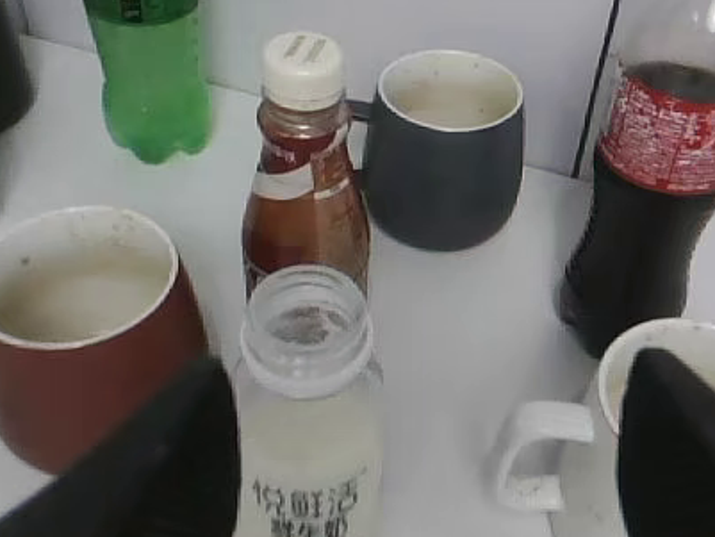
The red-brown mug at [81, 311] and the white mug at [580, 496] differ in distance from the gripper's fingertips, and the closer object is the white mug.
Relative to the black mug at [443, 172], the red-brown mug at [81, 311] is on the left in the image.
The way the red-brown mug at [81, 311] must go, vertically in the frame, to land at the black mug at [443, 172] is up.
